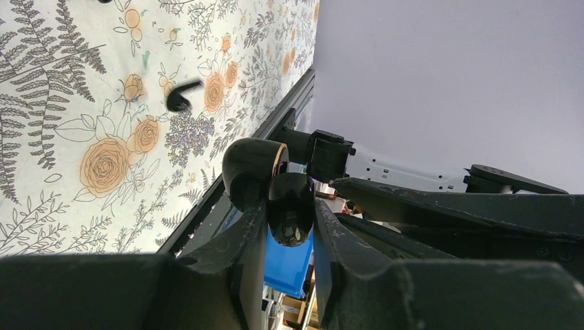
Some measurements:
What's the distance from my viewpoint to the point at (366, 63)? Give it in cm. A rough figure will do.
76 cm
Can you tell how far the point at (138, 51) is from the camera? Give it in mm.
201 mm
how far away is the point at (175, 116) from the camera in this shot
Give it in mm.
258 mm
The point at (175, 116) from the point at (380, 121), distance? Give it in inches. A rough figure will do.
27 in
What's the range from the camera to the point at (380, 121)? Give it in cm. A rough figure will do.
84 cm
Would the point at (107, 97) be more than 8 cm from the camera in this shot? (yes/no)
yes
